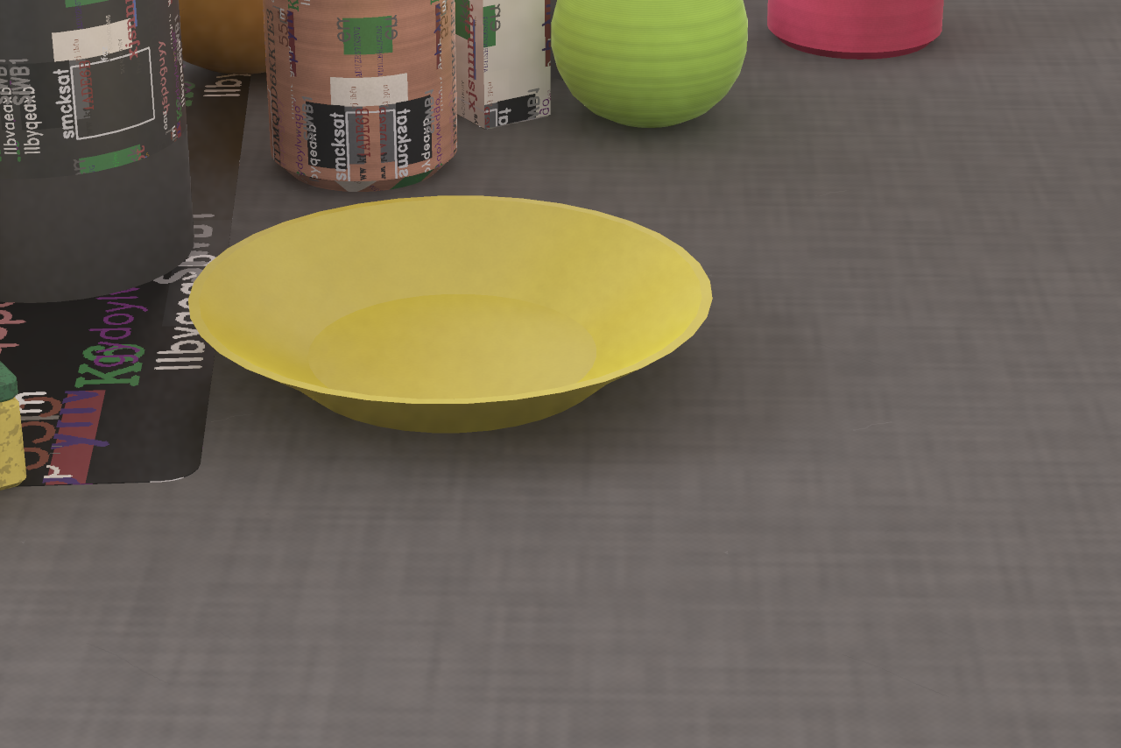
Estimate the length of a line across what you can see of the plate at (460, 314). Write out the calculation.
Physical size ≈ 14.3 cm
Edges: (190, 314), (707, 314)
Apparent size = 707 - 190 = 517 px
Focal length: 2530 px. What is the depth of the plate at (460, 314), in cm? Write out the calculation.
Depth = focal length * physical size / apparent size = 2530 * 14.3 / 517 = 70.0 cm
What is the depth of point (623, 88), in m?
0.877
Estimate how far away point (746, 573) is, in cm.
61.7
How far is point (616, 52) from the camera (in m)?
0.871
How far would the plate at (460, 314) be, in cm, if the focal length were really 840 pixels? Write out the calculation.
Depth = focal length * physical size / apparent size = 840 * 14.3 / 517 = 23.2 cm
